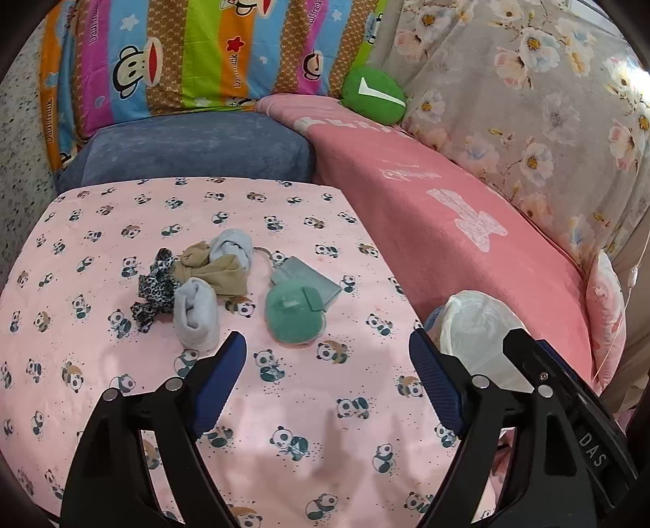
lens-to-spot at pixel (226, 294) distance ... 252 millimeters
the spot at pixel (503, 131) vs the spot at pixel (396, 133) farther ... the spot at pixel (396, 133)
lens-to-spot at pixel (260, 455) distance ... 168 millimeters
